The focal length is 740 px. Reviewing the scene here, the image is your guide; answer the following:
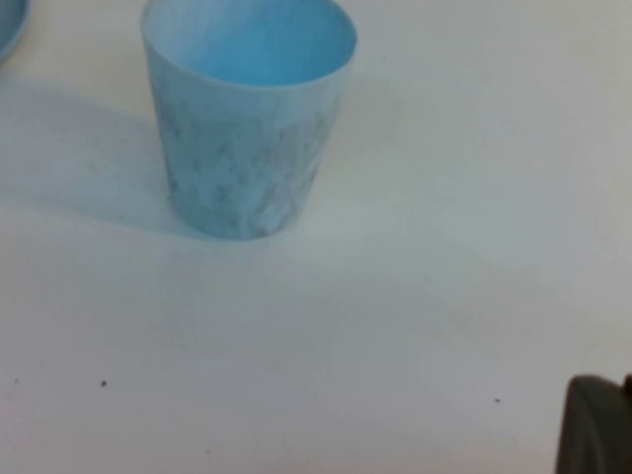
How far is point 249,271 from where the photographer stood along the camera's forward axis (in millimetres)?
290

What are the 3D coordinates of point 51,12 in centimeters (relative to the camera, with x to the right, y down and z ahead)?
(-13.3, -11.3, 37.8)

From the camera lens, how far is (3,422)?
9.34 inches

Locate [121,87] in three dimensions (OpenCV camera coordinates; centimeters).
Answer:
(-9.1, -7.0, 35.0)

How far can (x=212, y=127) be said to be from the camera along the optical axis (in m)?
0.246

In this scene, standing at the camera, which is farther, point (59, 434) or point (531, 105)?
point (531, 105)

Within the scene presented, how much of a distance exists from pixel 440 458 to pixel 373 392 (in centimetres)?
3.2

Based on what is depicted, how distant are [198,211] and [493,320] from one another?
0.123 meters

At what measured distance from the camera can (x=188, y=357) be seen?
10.30 inches

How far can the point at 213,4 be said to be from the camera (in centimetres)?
26.5

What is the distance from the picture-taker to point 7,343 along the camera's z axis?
0.255 metres

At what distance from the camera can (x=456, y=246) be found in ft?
1.033

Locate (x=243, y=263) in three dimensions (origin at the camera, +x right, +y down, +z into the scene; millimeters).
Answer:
(-28, 10, 292)

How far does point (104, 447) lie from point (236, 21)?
155mm

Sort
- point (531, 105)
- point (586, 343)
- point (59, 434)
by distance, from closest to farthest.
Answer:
point (59, 434) < point (586, 343) < point (531, 105)

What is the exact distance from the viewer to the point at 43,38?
36.4 cm

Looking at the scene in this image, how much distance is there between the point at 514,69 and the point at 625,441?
34.2 cm

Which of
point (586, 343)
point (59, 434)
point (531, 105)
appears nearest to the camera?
point (59, 434)

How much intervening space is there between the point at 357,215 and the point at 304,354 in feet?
0.245

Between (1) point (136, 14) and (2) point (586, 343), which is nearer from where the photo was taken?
(2) point (586, 343)

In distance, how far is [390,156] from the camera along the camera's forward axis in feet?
1.133

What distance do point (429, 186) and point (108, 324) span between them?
154mm

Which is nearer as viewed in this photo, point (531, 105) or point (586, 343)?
point (586, 343)
